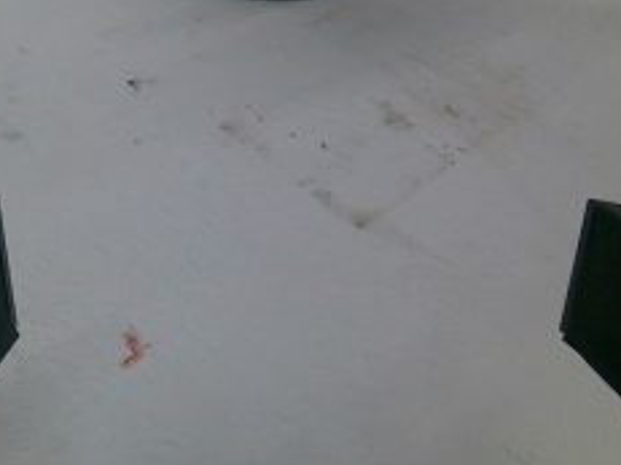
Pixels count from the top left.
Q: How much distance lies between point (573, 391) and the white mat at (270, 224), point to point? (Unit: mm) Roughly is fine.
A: 103
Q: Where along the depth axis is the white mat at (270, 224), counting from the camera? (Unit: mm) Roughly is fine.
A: 200
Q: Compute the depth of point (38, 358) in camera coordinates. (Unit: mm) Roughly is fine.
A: 146
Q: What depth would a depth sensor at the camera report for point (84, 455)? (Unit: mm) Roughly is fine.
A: 131
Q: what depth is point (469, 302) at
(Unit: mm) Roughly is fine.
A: 193
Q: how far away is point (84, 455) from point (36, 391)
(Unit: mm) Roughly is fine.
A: 22
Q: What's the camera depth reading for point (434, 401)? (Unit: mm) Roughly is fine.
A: 164
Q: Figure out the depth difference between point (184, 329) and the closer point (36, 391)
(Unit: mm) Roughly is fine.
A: 23
